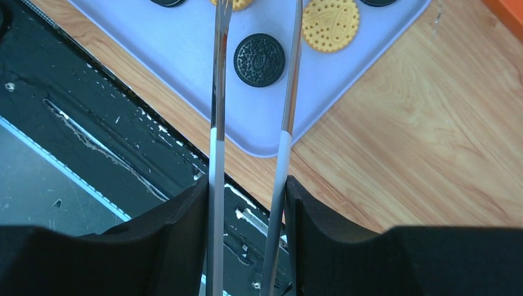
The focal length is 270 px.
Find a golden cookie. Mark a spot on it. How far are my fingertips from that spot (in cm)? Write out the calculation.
Where the fingertips would meet: pixel (248, 181), depth ≈ 14.9 cm
Golden cookie: pixel (331, 15), depth ≈ 21.6 cm
Forward = object depth - fingertip depth = 21.6 - 14.9 = 6.7 cm
Right of the fingertips ≈ 6.5 cm
Down from the fingertips ≈ -12.6 cm
Straight-line distance = sqrt(forward^2 + right^2 + down^2) = sqrt(6.7^2 + 6.5^2 + (-12.6)^2) = 15.7 cm
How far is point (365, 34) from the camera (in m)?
0.226
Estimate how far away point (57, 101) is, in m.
0.283
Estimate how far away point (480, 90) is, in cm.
23.0
